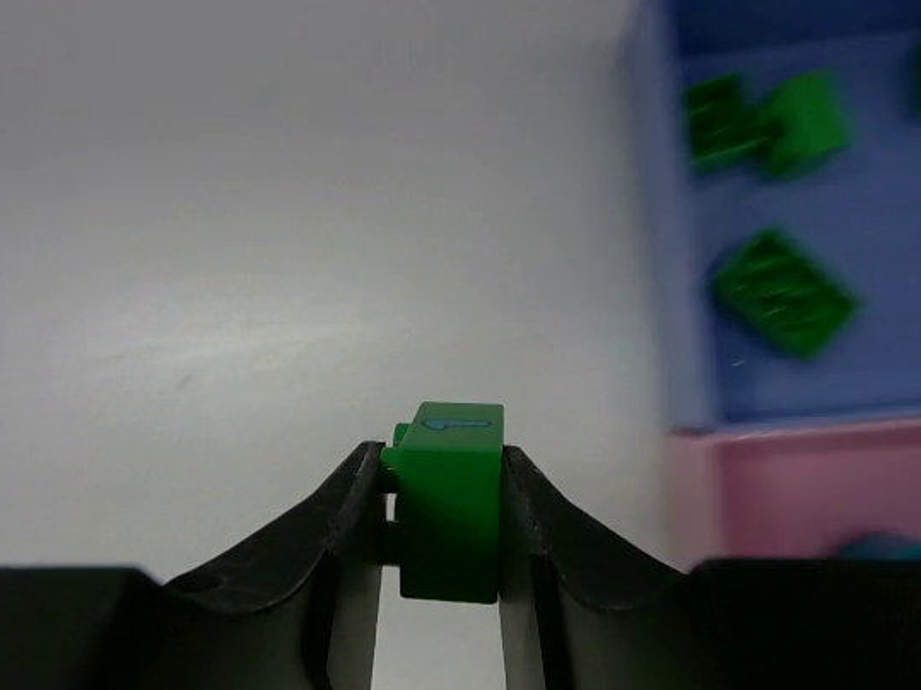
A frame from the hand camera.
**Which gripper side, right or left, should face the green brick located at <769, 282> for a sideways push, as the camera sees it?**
Right.

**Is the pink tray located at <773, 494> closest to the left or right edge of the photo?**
Right.

